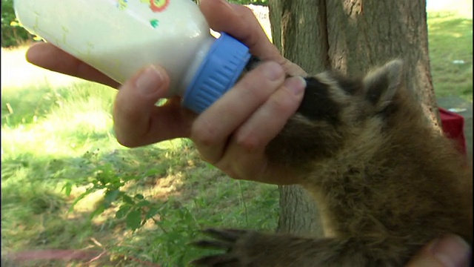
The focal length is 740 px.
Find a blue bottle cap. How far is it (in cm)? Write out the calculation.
Pixel: (216, 73)
Edge pixels: (190, 109), (239, 41)
Size in pixels = √((239 - 190)² + (109 - 41)²) = 84 px
Physical size ≈ 4.2 cm
Depth = focal length · physical size / size in pixels = 740 · 4.2 / 84 = 37.0 cm
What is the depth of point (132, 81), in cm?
37.3
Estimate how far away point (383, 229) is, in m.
0.41
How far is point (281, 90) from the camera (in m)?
0.39
